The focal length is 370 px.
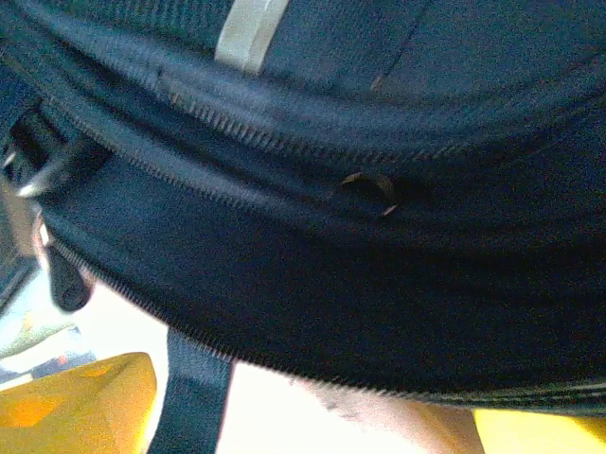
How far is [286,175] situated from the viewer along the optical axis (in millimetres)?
89

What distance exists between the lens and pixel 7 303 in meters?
0.24

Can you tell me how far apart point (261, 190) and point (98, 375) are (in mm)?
54

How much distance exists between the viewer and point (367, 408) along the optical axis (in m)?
0.10

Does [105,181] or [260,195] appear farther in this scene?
[105,181]

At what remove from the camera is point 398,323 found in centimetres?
8.1

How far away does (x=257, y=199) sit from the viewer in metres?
0.09

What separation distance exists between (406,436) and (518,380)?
0.04m

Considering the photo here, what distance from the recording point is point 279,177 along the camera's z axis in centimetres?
8.9

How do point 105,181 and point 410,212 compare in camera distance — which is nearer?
point 410,212

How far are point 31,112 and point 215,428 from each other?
0.387 feet

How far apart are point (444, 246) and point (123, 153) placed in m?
0.09

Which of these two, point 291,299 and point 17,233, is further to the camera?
point 17,233

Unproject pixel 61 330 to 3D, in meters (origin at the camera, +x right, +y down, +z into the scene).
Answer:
(-0.139, 0.059, 0.207)

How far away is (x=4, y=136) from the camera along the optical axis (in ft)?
0.38

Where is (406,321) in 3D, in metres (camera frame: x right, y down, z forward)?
(0.022, 0.021, 0.082)

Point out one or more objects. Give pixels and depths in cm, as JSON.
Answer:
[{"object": "case", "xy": [312, 293], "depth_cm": 8.6}]

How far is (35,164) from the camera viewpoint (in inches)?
4.52
